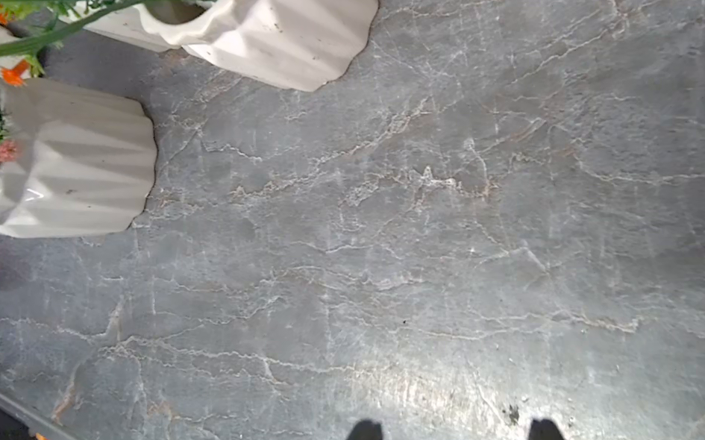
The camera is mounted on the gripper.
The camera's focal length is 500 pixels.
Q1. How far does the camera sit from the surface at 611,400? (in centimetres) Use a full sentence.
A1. The surface at 611,400 sits 19.1 centimetres from the camera.

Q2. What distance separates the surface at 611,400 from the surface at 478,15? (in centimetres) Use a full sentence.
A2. The straight-line distance between the surface at 611,400 and the surface at 478,15 is 16.8 centimetres.

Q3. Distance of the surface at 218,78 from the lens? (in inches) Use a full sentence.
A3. The camera is separated from the surface at 218,78 by 12.9 inches.

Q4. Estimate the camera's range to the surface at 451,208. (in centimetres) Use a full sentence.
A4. The distance between the lens and the surface at 451,208 is 23.3 centimetres.

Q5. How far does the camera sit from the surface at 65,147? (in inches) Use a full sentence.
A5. The camera is separated from the surface at 65,147 by 12.5 inches.

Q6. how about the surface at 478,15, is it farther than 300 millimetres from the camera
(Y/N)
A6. N

